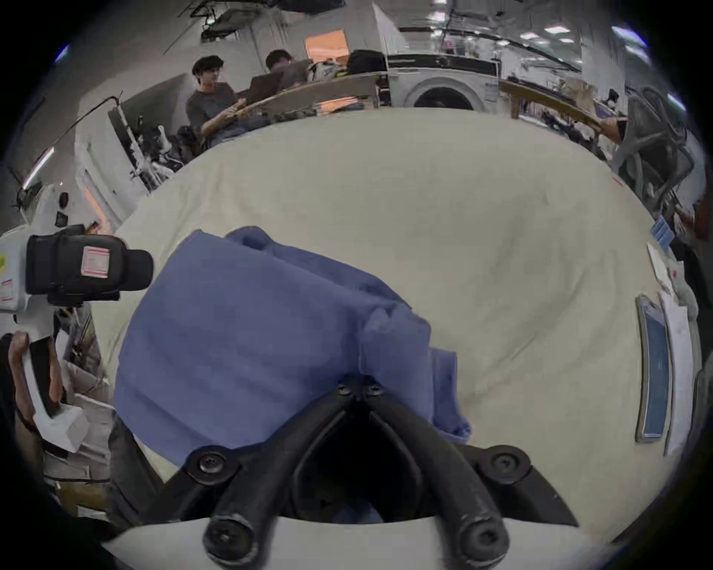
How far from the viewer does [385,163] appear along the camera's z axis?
0.257 m

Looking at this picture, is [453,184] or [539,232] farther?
[453,184]

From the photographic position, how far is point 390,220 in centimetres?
18.1

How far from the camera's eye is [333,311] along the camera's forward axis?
106 millimetres

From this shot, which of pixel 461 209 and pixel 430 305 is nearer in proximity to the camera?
pixel 430 305

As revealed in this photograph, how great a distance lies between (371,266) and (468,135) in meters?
0.415

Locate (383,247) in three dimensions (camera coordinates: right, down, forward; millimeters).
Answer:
(21, -30, 162)

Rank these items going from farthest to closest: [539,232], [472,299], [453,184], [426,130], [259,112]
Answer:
1. [259,112]
2. [426,130]
3. [453,184]
4. [539,232]
5. [472,299]

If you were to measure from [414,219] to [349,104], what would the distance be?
193.0 cm

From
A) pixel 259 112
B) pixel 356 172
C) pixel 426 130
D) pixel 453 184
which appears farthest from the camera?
pixel 259 112

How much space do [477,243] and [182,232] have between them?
15.66 inches

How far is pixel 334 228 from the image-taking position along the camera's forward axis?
0.607 ft

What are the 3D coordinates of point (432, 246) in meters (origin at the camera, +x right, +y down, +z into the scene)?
(0.058, -0.030, 0.155)

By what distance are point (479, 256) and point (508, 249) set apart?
31 millimetres

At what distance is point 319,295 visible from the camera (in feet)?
0.355

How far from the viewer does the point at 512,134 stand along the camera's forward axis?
1.162 ft

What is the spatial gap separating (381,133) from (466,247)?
361 millimetres

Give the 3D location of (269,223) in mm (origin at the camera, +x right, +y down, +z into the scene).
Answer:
(-95, -67, 211)

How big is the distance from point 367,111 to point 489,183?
73.6cm

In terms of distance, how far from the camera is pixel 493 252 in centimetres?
14.3

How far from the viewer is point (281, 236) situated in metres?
0.192

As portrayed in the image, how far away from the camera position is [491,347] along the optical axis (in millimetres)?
110

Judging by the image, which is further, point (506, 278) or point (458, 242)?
point (458, 242)
